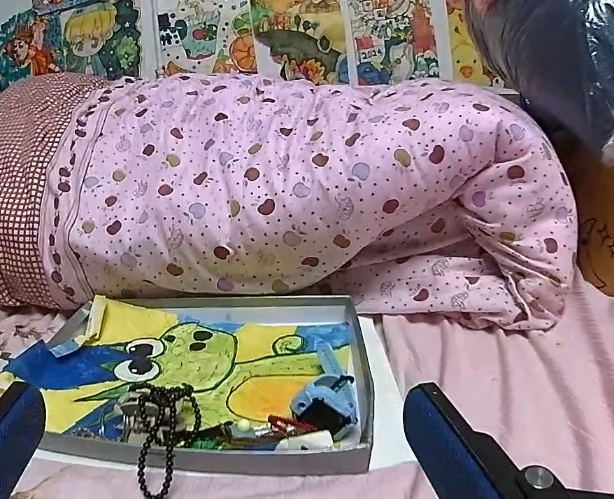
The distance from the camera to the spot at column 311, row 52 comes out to 111 centimeters.
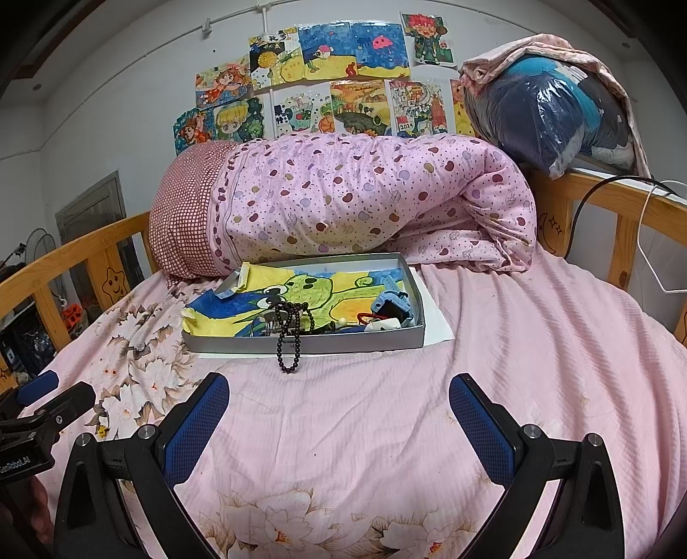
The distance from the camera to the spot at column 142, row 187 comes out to 106 centimeters.
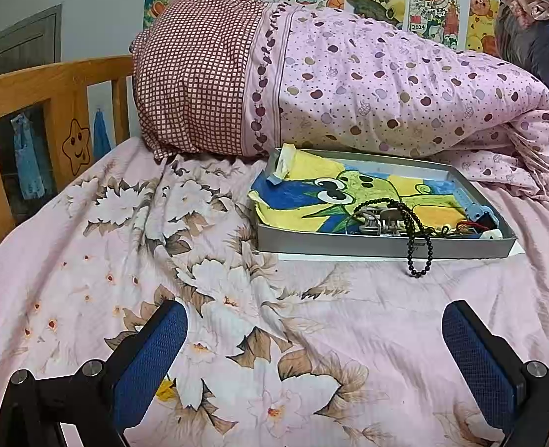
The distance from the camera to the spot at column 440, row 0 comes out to 88 centimeters.
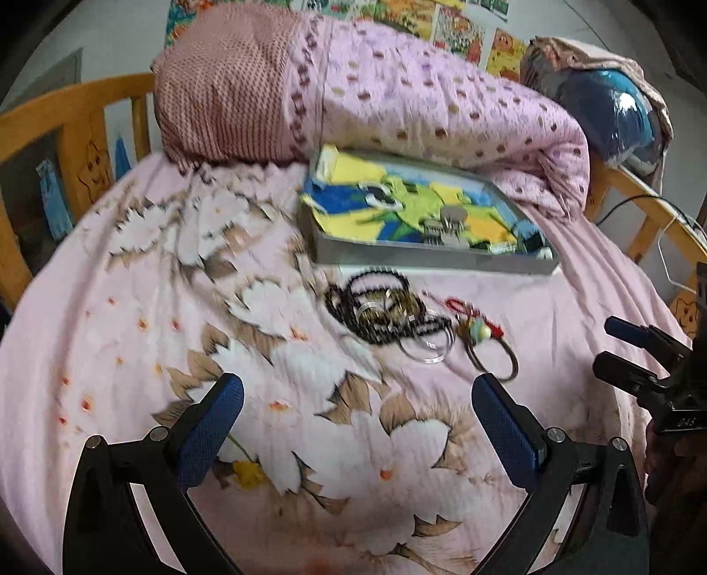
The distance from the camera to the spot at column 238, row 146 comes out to 36 centimeters.
